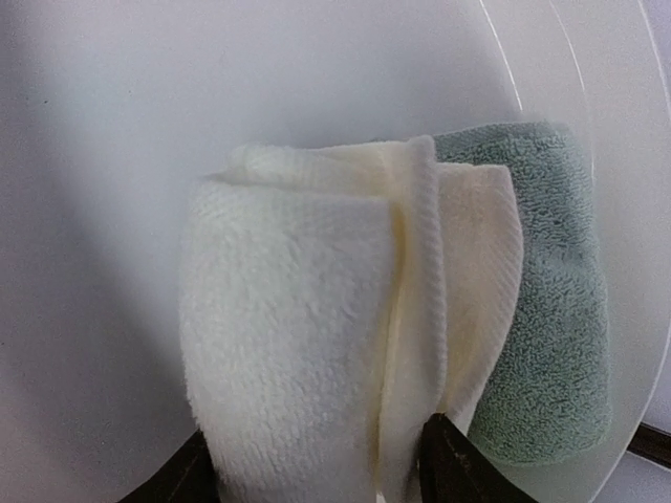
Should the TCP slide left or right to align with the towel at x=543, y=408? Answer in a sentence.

Horizontally, the towel at x=543, y=408 is offset from the gripper to the right.

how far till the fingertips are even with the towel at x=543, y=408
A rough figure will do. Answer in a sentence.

Only counting the approach direction, the towel at x=543, y=408 is forward of the fingertip plane by 1 centimetre.

